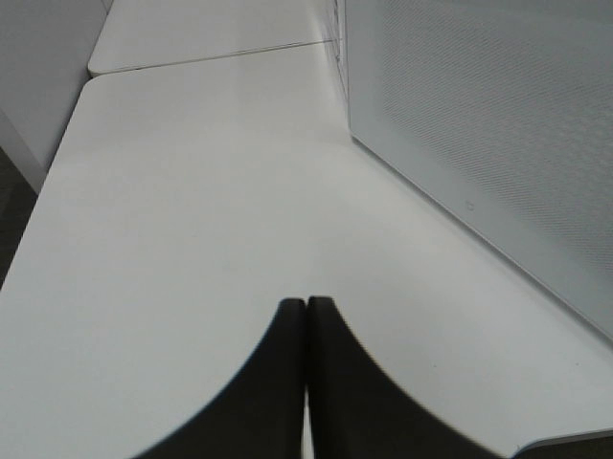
Compare the depth of pixel (x=548, y=377) and pixel (x=172, y=252); which is closer to the camera?
pixel (x=548, y=377)
distance pixel (x=172, y=252) and pixel (x=303, y=289)
Roughly is fine.
roughly 136 millimeters
If you measured from the camera, would pixel (x=24, y=290) or pixel (x=343, y=117) be closer?
pixel (x=24, y=290)
From the camera, how far is pixel (x=568, y=128)? Roughly is fine.
roughly 289 millimeters
